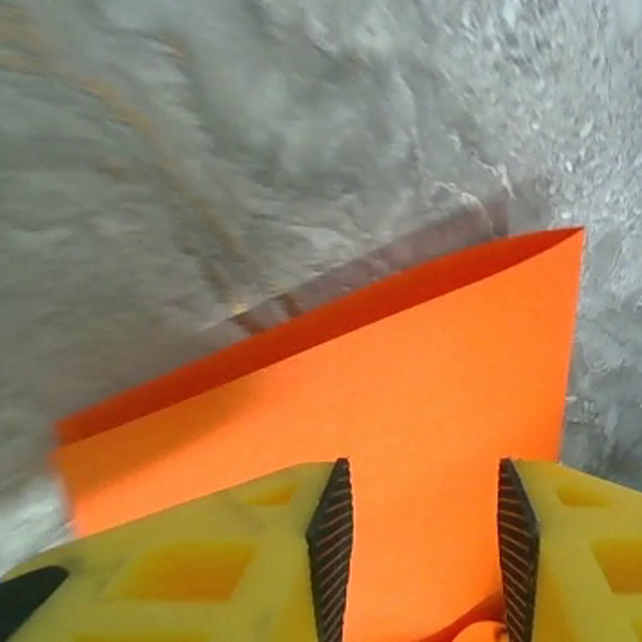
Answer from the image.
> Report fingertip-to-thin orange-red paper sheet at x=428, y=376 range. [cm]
3.7 cm
